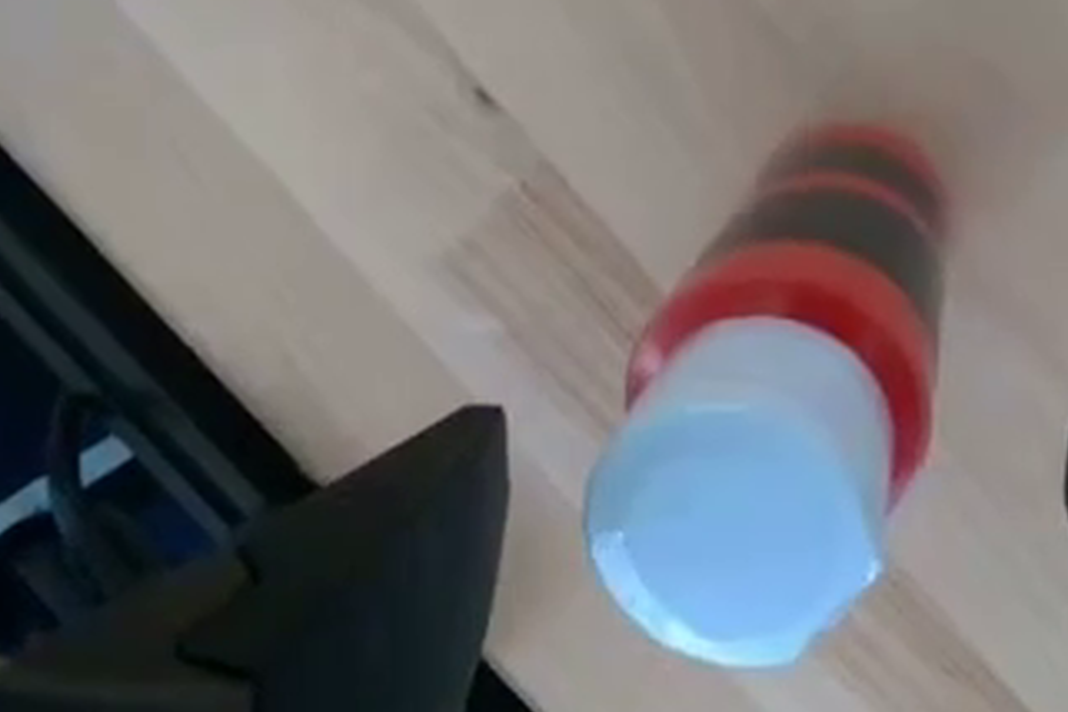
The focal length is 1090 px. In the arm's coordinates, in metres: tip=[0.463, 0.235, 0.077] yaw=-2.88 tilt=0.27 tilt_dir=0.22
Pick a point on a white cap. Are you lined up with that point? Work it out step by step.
White cap: at (736, 500)
Spot straight below the gripper: (801, 454)
Gap right in the picture ≈ -0.003 m
Gap up in the picture ≈ 0.005 m, after correcting for the viewing angle (in raw pixels, the point is below the landing spot)
Picture right, in the arm's axes = (cos(yaw), sin(yaw)) = (cos(-2.88), sin(-2.88)) = (-0.966, -0.259)
Picture up, in the arm's axes = (-sin(yaw), cos(yaw)) = (0.259, -0.966)
Move = gap right × picture right + gap up × picture up = -0.003 × (-0.966, -0.259) + 0.005 × (0.259, -0.966) = (0.004, -0.004) m
Target = tip + move = (0.463, 0.235) + (0.004, -0.004) = (0.467, 0.231) m
Distance to move = √(0.004² + (-0.004)²) = 0.006 m
Lined up (within 0.02 m)? 0.006 < 0.02, so yes
